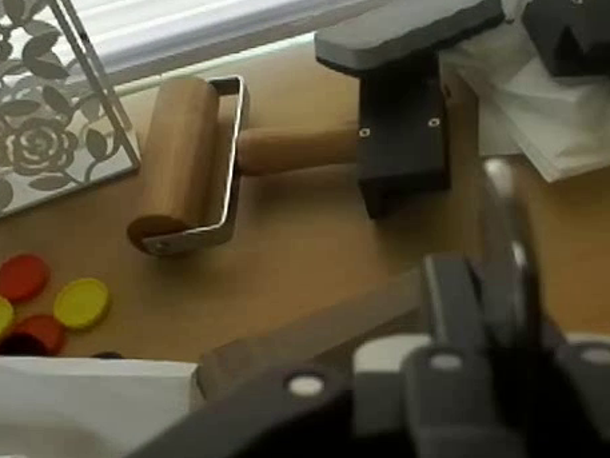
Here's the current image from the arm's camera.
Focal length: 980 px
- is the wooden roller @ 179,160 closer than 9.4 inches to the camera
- nope
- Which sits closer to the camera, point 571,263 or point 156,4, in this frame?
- point 571,263
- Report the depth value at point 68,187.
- 24.7 inches
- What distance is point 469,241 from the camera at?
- 20.9 inches
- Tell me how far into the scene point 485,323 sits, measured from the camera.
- 5.7 inches
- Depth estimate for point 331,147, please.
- 22.3 inches
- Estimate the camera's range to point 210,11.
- 27.4 inches
